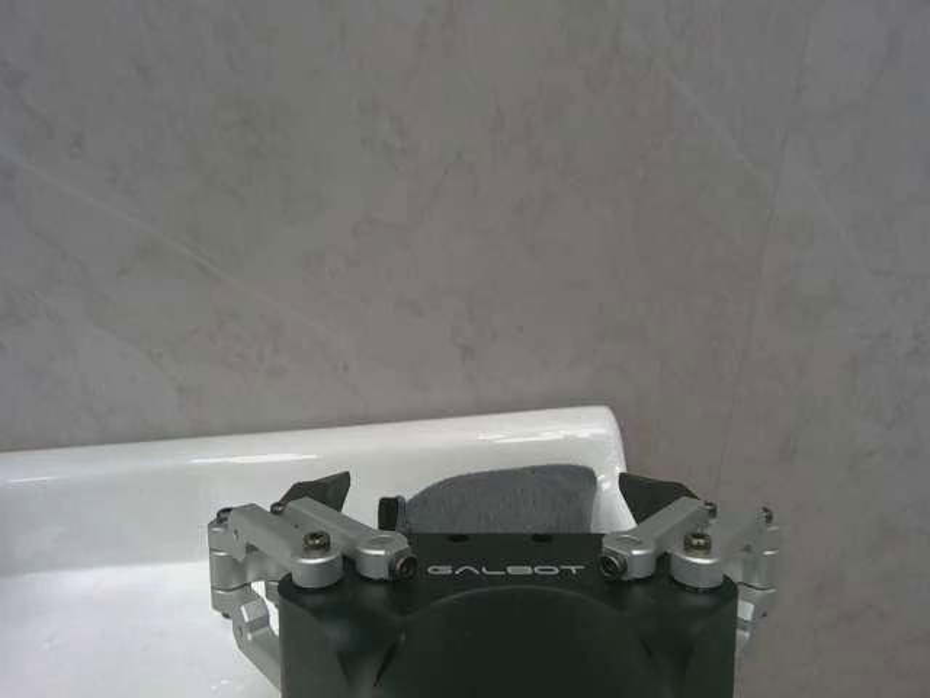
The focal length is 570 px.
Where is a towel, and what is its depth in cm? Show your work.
Location: (502, 499)
Endpoints: (411, 498), (596, 498)
Size in the image = 596 - 411 = 185 px
True size ≈ 9.4 cm
Distance from the camera = focal length × true size / size in the image = 570 × 9.4 / 185 = 29.0 cm
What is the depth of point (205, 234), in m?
0.27
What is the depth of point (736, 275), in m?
0.30
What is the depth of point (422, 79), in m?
0.24
